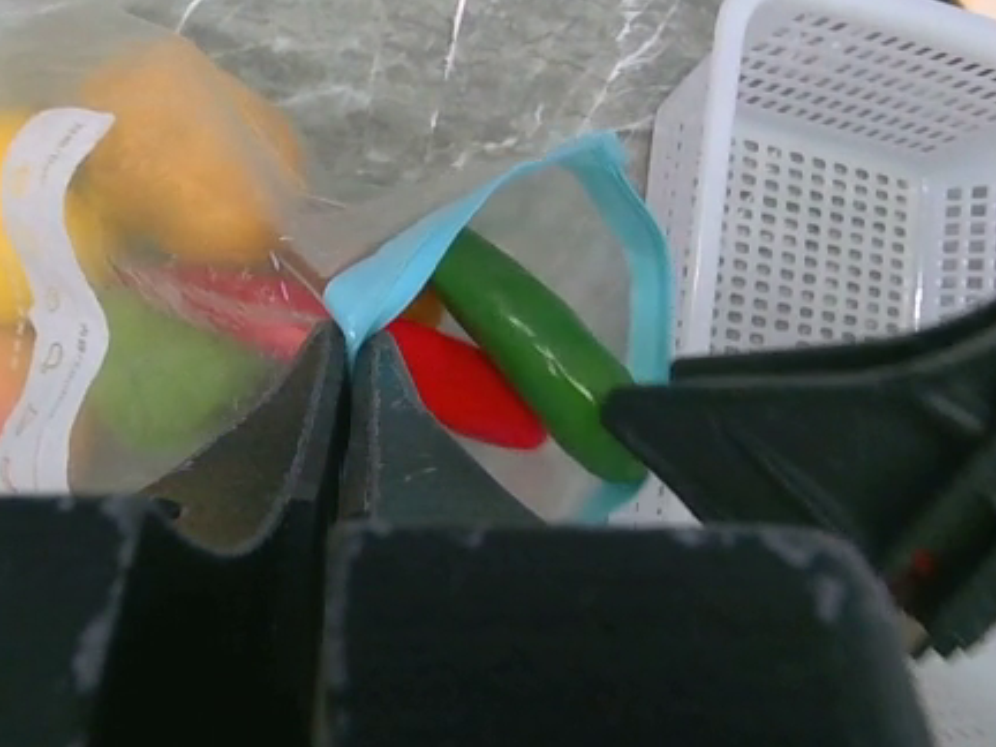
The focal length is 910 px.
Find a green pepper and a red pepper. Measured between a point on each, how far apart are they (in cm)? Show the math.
Green pepper: at (519, 321), depth ≈ 28.1 cm
Red pepper: at (469, 395), depth ≈ 28.4 cm
Difference in the image plane ≈ 2.8 cm
Depth difference = 28.4 - 28.1 = 0.3 cm
Straight-line distance = √(difference in the image plane² + depth difference²) = √(2.8² + 0.3²) = 2.8 cm
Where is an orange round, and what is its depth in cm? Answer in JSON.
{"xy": [197, 167], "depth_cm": 31.9}
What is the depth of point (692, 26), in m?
0.49
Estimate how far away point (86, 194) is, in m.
0.31
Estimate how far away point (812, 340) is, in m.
0.50
